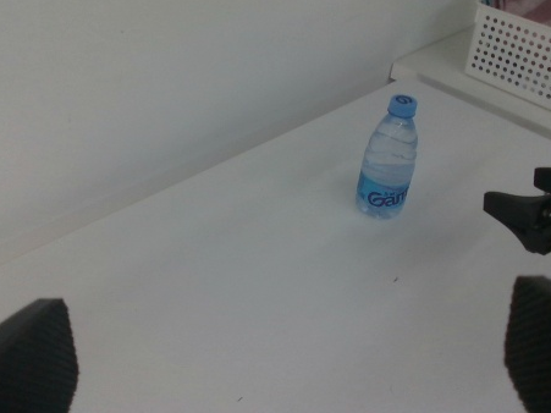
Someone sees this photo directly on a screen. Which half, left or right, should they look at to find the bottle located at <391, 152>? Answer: Right
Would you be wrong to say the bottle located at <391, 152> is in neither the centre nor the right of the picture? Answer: Yes
